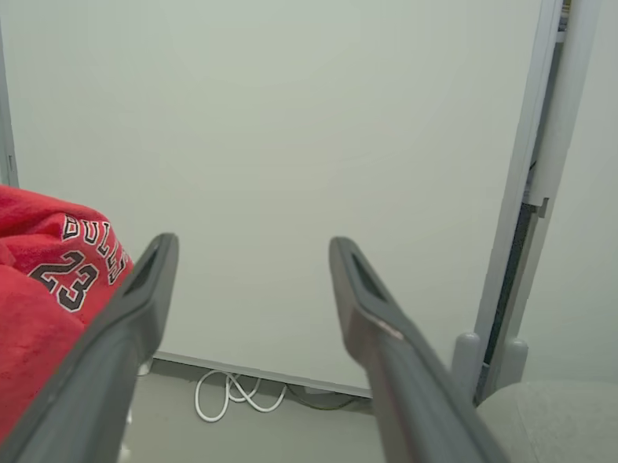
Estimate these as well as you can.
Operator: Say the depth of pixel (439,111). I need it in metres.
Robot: Roughly 0.644 metres from the viewpoint.
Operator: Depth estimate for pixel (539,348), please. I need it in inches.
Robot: About 29.5 inches from the camera.
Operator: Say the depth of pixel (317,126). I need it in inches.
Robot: Maybe 26.4 inches.
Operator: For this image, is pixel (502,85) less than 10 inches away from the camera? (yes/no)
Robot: no
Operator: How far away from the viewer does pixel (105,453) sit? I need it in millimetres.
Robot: Maybe 62 millimetres.
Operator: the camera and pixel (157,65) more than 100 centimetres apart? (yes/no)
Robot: no
